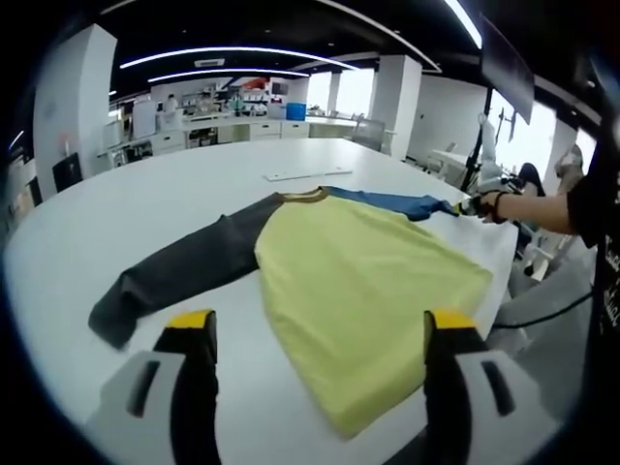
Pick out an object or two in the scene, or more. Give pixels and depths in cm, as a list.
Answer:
- white table (174, 194): 42.3 cm
- thin white strip (307, 175): 59.1 cm

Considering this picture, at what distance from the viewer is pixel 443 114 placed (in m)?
3.828

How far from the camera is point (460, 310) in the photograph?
229 millimetres

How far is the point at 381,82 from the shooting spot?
144.24 inches

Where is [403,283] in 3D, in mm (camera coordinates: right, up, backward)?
(123, -80, -270)

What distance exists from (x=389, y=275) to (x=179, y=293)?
0.955 ft

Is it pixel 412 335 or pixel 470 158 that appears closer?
pixel 412 335

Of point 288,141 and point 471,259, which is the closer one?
point 471,259

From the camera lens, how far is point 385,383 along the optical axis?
0.495ft

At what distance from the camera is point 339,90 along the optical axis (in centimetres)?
539.2

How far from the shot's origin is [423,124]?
14.233ft

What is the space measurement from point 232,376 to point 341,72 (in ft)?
23.640

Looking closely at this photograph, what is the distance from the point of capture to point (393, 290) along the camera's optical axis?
259mm

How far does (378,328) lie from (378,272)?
0.307ft

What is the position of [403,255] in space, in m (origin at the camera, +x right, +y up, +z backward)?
(0.144, -0.046, -0.323)

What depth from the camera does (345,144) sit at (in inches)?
43.17

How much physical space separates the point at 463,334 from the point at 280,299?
199 millimetres

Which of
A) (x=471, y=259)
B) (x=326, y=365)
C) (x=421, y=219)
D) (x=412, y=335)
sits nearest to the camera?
(x=326, y=365)
